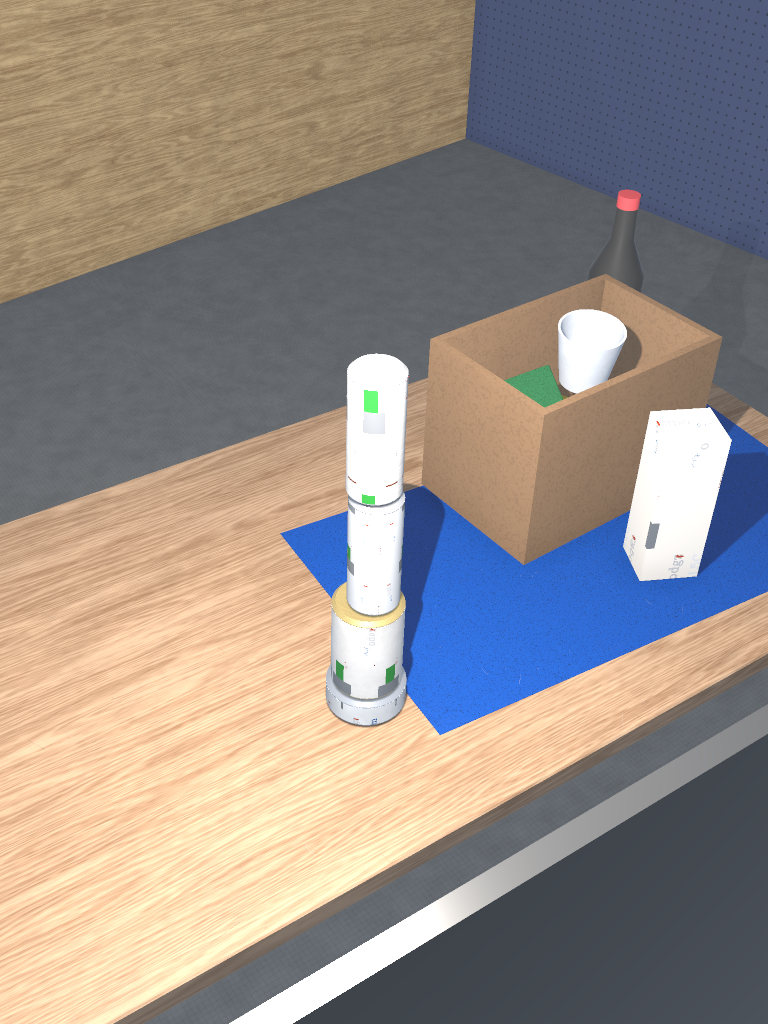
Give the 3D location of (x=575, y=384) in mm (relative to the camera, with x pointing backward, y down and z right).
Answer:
(-1497, -159, 239)

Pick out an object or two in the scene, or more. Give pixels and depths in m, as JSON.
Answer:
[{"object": "can", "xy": [365, 648], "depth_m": 1.185}]

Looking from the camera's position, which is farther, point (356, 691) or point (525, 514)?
point (525, 514)

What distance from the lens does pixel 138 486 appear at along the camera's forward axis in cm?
156.3

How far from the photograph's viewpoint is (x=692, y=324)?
1.494 metres

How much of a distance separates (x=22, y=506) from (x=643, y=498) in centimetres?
191.0

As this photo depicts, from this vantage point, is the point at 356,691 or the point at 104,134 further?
the point at 104,134

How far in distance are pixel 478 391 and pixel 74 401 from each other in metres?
2.103

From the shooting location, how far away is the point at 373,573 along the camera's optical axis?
44.70 inches

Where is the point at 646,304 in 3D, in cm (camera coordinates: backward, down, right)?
(-154.0, -26.7, 33.7)

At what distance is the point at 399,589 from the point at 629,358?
60.0cm

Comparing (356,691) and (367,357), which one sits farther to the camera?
(356,691)

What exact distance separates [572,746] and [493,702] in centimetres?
9.7

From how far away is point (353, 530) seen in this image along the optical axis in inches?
43.92

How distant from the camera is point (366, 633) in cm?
117.2

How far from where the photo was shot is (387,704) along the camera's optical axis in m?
1.239

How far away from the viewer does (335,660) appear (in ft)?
4.008

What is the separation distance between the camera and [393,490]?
108.6cm
